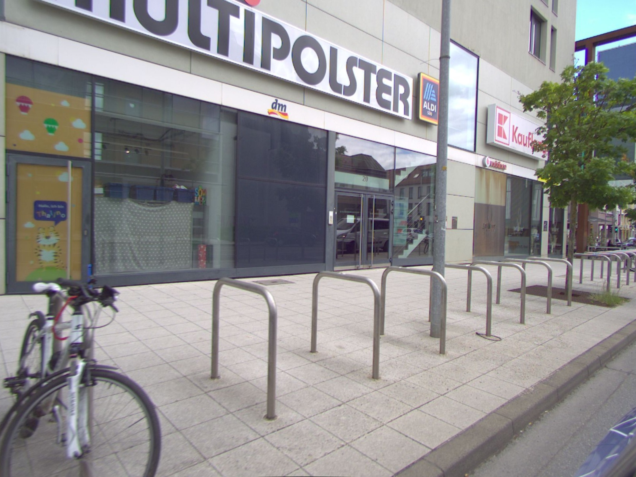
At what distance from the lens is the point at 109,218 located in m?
7.52

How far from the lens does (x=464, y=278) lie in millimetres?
10614

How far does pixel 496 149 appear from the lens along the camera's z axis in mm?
16966

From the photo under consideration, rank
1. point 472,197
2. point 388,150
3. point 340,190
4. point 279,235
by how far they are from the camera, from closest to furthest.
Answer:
point 279,235 → point 340,190 → point 388,150 → point 472,197

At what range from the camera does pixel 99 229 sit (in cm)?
744

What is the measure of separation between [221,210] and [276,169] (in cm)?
167

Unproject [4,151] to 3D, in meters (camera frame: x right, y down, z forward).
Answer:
(-4.88, -1.30, 5.97)

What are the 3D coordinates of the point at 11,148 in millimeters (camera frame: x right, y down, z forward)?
(-4836, -1371, 6067)

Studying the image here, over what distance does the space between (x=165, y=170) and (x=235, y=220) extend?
128 inches

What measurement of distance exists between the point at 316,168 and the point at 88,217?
18.0 ft

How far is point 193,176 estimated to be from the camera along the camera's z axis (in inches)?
383

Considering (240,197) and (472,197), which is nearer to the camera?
(240,197)

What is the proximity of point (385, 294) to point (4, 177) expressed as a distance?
6.73m

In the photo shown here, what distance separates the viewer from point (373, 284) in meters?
8.84

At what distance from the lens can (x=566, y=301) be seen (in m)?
8.00

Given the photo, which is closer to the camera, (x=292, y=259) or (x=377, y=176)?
(x=292, y=259)

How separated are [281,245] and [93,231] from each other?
13.5ft

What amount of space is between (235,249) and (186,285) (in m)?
1.53

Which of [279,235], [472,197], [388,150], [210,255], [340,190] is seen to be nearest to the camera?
[210,255]

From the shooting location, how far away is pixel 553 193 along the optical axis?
9.34m

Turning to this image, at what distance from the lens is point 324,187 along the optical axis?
10.5m

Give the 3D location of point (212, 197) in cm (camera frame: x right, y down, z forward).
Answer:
(-245, -90, 904)

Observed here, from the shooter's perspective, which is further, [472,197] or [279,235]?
[472,197]
